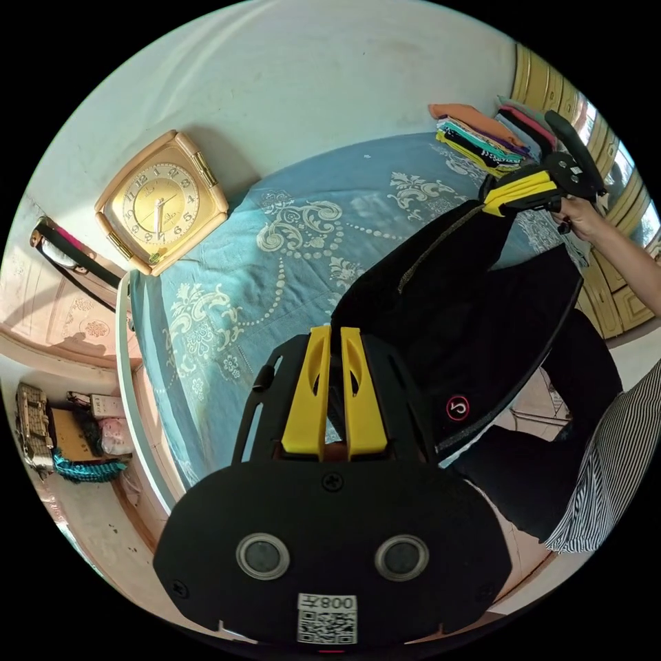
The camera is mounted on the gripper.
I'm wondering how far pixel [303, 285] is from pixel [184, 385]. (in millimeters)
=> 408 millimeters
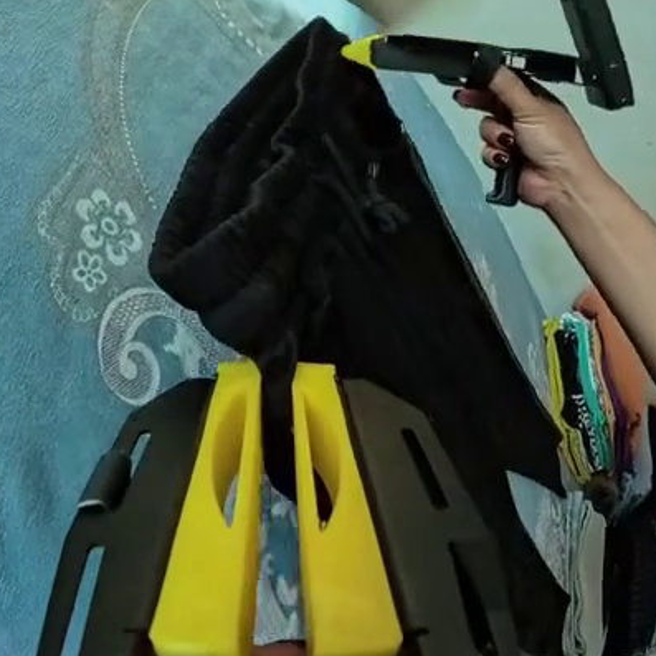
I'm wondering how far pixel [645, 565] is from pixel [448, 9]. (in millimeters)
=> 1562 millimeters
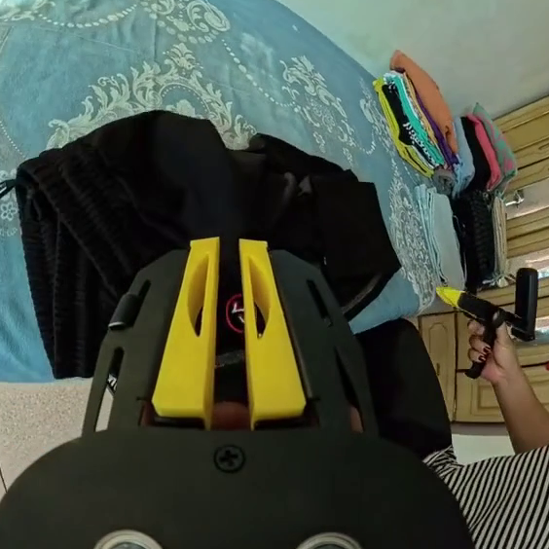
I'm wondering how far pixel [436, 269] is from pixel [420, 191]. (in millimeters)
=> 301 millimeters
